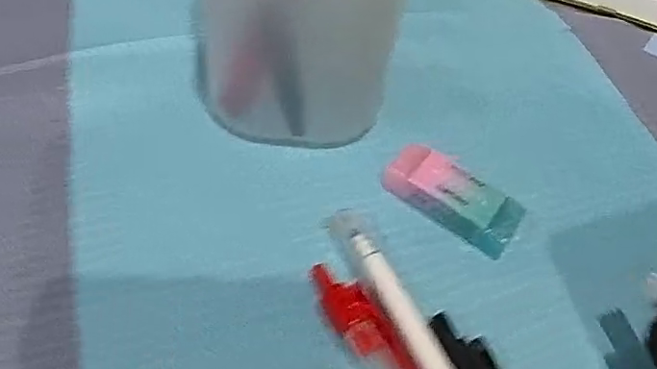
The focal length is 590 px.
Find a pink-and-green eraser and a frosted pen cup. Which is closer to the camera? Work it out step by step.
Pink-and-green eraser: pixel (454, 198), depth ~ 18.7 cm
Frosted pen cup: pixel (297, 13), depth ~ 16.4 cm
Compare the depths: 16.4 < 18.7
Answer: frosted pen cup
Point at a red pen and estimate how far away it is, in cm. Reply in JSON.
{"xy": [363, 326], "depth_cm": 16.5}
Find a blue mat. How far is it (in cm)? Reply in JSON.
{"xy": [164, 216], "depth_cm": 19.0}
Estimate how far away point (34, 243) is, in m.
0.182
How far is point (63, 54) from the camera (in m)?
0.238
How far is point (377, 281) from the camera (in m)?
0.171
